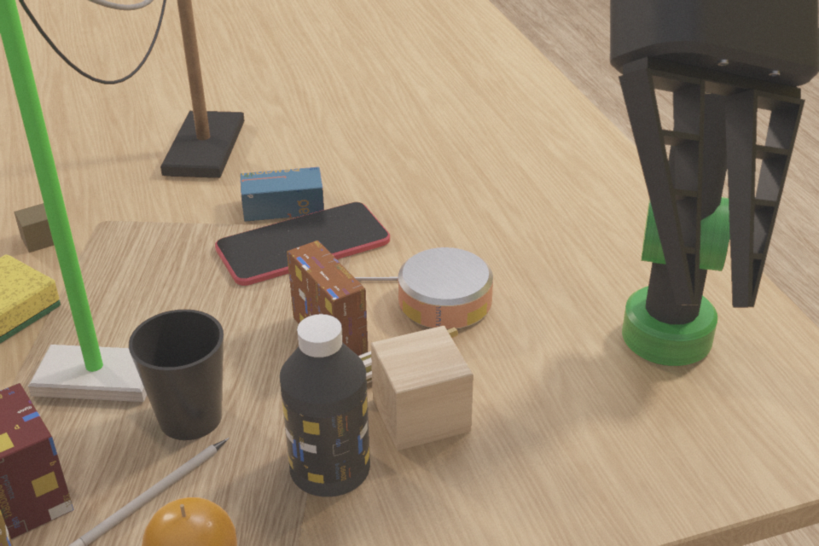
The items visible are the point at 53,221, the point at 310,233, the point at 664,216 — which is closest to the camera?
the point at 664,216

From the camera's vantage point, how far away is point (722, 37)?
18.58 inches

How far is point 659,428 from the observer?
836 millimetres

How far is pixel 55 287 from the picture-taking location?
95.2 cm

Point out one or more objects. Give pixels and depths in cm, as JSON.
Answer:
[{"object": "phone", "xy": [274, 240], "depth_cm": 103.2}, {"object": "block", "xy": [34, 228], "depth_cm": 102.3}]

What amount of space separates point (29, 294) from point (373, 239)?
31.9cm

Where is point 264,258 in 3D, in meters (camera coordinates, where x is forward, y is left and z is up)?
(1.008, 0.138, 0.014)

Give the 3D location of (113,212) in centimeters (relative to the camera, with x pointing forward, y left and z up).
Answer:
(109.1, 30.4, 6.2)

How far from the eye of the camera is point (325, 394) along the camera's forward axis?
72.4 cm

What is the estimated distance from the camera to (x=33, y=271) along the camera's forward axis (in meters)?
0.958

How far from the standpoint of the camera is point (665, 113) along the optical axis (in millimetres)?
2601

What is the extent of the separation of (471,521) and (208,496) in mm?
194

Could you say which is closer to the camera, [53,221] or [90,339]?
[53,221]

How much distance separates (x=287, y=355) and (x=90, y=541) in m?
0.234

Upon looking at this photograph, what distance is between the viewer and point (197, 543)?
0.683m

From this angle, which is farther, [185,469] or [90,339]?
[90,339]

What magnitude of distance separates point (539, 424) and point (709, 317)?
17.7 cm

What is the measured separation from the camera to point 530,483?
79.2cm
